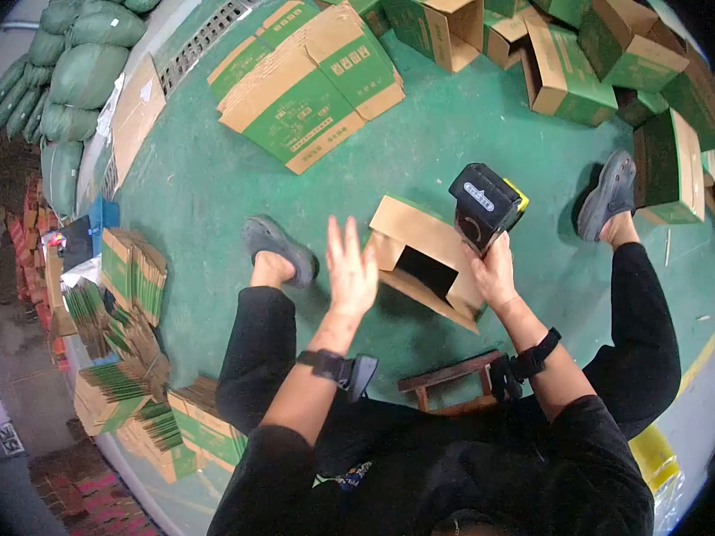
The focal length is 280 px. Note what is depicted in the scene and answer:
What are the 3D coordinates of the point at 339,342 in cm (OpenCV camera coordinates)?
(-2.3, 9.7, 34.9)

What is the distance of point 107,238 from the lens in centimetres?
82.0

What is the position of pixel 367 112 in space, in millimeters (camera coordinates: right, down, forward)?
(30, -383, 598)

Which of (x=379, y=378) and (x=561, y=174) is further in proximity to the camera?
(x=379, y=378)

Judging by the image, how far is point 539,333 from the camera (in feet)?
0.99

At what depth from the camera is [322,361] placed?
1.088 ft

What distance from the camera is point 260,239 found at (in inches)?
26.72

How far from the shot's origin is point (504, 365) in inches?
13.32

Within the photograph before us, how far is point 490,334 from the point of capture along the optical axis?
584mm

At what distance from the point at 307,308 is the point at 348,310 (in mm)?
383

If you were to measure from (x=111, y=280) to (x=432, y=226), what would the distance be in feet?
4.25

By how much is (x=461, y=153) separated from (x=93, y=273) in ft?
5.37

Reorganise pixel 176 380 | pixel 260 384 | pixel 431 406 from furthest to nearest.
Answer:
pixel 176 380 → pixel 431 406 → pixel 260 384

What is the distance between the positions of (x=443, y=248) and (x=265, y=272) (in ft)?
1.32

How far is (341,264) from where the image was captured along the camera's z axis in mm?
383

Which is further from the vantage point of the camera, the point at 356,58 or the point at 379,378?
the point at 379,378

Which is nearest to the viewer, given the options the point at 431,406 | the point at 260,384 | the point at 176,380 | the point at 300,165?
the point at 260,384

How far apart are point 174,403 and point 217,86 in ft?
3.48

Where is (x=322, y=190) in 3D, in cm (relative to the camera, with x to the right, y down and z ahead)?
(-9.0, -20.0, 68.9)

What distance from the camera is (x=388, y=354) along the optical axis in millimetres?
675

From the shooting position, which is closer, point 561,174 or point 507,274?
point 507,274

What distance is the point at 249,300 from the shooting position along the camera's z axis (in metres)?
0.56

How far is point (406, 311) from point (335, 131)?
0.48 m
